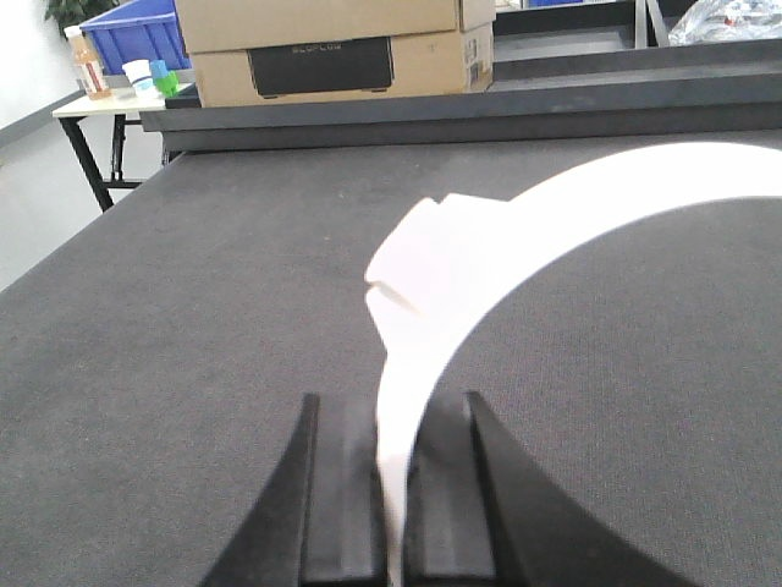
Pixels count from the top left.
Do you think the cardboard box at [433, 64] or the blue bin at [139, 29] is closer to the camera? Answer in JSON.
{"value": "cardboard box"}
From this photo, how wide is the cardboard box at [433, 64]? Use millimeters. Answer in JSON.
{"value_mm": 83}
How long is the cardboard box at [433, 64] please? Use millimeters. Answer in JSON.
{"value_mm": 484}
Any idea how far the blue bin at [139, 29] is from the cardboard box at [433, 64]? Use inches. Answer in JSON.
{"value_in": 40.4}
